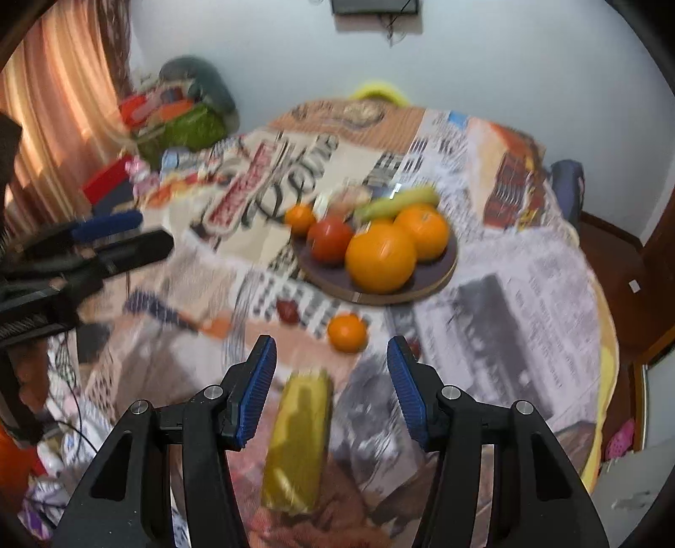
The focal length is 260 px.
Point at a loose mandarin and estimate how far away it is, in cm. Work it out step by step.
Pixel: (347, 333)
Opposite edges: (326, 333), (368, 333)
Apparent size = 368 - 326 = 42 px
Real size ~ 3.4 cm
Distance = focal length * real size / apparent size = 260 * 3.4 / 42 = 21.0 cm
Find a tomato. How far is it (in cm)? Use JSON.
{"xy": [329, 240], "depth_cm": 25.1}
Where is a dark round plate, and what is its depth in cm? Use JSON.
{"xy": [443, 274], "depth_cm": 24.7}
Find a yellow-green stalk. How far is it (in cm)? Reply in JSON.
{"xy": [300, 439], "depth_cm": 15.0}
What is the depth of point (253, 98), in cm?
124.5
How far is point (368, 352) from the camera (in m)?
0.219
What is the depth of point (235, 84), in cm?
118.1
